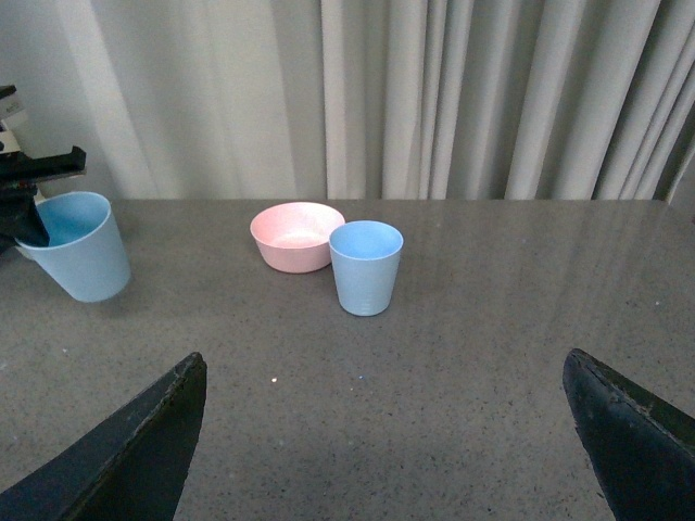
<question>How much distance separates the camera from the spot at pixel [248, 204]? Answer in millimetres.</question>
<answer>704</answer>
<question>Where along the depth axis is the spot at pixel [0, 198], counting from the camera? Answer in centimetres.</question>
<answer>36.6</answer>
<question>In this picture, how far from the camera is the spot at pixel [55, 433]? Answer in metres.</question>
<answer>0.349</answer>
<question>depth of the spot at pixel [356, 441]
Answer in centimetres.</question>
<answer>34.4</answer>
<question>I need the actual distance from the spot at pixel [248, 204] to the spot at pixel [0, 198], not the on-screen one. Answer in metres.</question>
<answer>0.366</answer>
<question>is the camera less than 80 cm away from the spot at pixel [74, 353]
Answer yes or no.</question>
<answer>yes</answer>
